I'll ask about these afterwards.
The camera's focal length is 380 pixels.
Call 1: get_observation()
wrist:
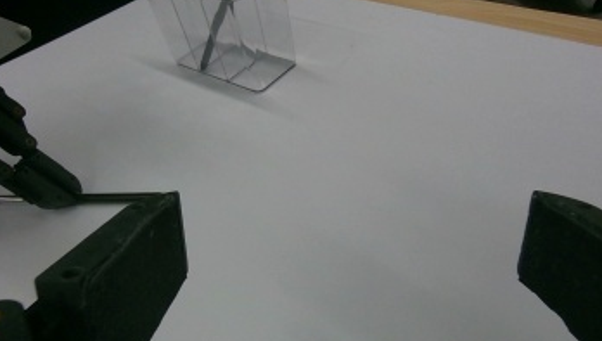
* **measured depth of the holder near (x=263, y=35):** 330 mm
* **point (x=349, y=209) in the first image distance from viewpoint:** 247 mm
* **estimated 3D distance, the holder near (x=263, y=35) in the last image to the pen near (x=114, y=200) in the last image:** 180 mm
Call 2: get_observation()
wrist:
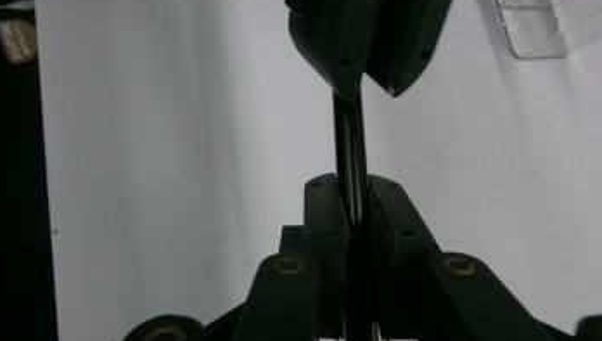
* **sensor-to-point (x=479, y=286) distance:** 60 mm
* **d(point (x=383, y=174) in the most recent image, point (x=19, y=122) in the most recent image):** 194 mm
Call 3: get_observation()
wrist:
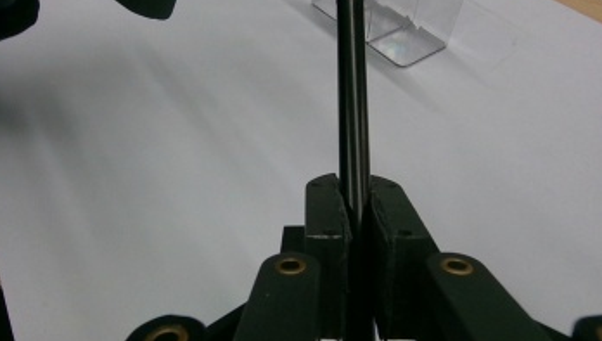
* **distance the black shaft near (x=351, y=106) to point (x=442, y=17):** 248 mm
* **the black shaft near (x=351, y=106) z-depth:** 85 mm
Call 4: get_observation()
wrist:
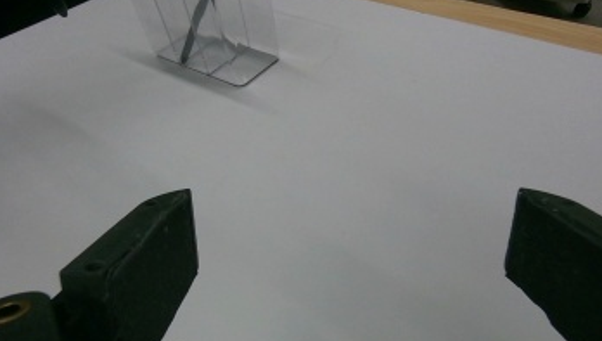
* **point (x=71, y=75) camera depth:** 392 mm
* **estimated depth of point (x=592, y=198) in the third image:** 226 mm
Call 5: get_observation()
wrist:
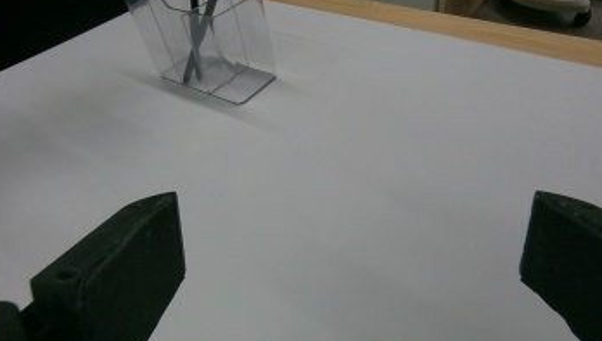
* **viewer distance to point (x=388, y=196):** 261 mm
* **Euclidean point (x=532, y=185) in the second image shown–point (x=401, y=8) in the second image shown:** 214 mm
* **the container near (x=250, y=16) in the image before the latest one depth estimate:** 320 mm
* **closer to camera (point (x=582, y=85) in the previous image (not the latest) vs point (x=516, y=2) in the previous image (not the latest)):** point (x=582, y=85) in the previous image (not the latest)
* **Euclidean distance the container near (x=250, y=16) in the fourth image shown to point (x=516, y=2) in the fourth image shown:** 1769 mm
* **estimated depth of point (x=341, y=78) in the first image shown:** 351 mm
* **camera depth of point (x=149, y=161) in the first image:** 308 mm
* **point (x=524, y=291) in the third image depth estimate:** 191 mm
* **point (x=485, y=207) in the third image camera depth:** 223 mm
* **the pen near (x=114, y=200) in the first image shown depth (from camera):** 282 mm
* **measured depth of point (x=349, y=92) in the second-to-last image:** 326 mm
